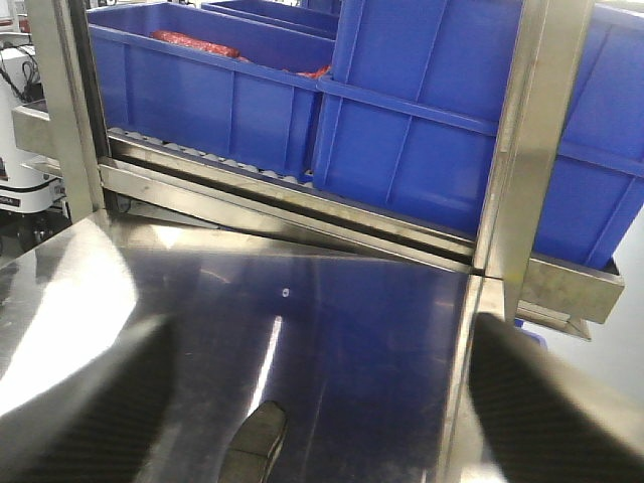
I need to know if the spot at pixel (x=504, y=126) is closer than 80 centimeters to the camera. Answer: Yes.
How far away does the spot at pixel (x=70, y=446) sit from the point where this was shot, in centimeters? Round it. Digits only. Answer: 7
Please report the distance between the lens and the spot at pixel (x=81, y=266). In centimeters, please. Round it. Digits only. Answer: 63
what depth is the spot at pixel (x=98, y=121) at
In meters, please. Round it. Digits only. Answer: 0.74
